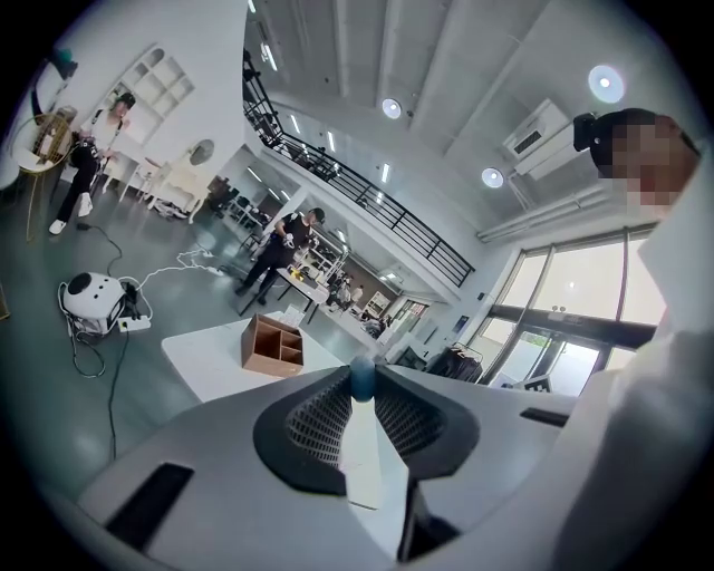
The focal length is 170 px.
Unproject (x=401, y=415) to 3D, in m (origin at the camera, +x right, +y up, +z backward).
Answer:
(0.021, -0.067, -0.072)

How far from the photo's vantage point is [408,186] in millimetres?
4562

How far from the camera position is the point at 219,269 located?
6.968 feet

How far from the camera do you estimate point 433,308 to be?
17.092 ft

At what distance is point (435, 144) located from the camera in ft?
12.974

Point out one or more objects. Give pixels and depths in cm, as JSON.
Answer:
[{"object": "box", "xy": [273, 347], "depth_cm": 53.0}]

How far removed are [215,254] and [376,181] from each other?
18.678ft

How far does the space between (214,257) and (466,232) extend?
6.219 meters

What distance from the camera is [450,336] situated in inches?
143.26

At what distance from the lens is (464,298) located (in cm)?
412.1

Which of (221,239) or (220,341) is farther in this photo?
(221,239)

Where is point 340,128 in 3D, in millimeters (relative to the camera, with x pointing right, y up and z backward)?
(-644, 5372, -4609)

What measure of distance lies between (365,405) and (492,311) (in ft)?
13.088

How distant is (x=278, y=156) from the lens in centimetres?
398.2

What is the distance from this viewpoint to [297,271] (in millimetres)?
2083

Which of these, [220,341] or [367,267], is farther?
[367,267]

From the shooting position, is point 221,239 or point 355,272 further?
point 355,272

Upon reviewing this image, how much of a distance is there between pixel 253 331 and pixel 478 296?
4.573 metres
